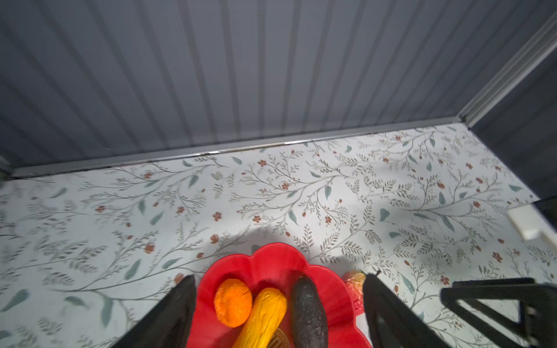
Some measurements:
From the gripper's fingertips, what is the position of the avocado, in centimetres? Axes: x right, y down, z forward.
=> 4.1, 13.2, 15.1
